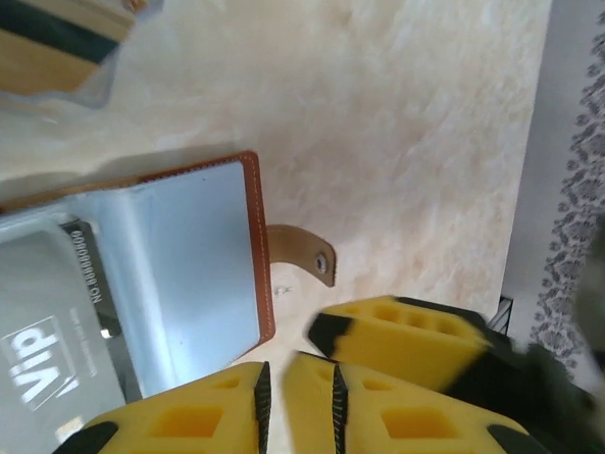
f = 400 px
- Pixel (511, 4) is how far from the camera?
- Approximately 0.381 metres.
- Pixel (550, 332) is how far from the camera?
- Approximately 0.618 metres.
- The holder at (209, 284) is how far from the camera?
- Approximately 0.175 metres.
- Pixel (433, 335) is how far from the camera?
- Approximately 0.147 metres.
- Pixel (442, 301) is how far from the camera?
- Approximately 0.422 metres.
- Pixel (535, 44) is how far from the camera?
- Approximately 0.455 metres.
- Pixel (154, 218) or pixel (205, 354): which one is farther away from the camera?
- Pixel (205, 354).
